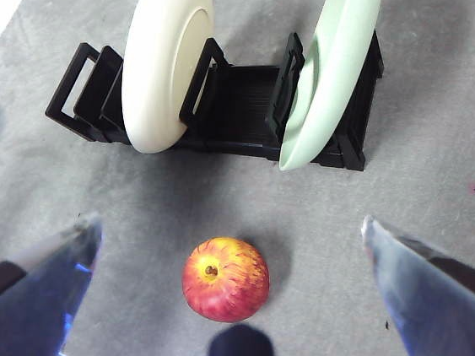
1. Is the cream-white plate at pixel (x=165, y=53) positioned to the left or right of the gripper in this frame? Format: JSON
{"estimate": "left"}
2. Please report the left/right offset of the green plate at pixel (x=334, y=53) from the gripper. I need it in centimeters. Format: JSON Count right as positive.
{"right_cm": 6.0}
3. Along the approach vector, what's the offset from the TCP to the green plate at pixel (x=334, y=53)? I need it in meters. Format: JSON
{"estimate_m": 0.120}
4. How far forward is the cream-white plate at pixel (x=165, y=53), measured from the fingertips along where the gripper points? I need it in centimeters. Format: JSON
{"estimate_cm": 21.6}
